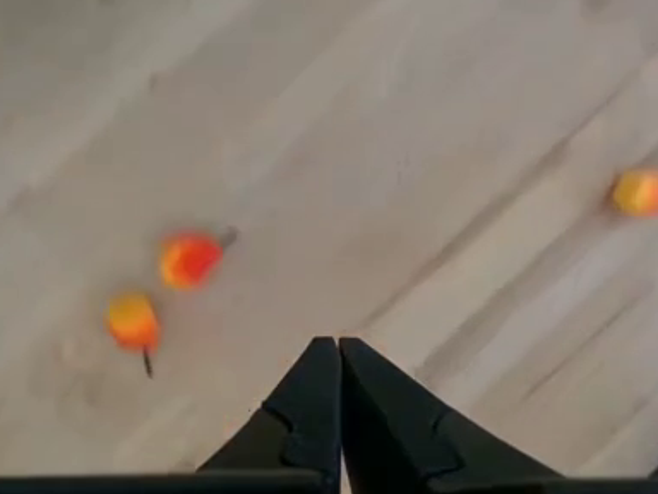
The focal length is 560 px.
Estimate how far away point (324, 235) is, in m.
0.34
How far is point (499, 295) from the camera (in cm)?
36.5
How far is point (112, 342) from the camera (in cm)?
33.4
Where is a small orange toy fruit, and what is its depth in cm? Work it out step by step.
Location: (641, 191)
Opposite edges: (642, 170), (642, 216)
Apparent size = 216 - 170 = 46 px
Actual size ~ 2.9 cm
Depth = focal length * actual size / apparent size = 560 * 2.9 / 46 = 35.3 cm
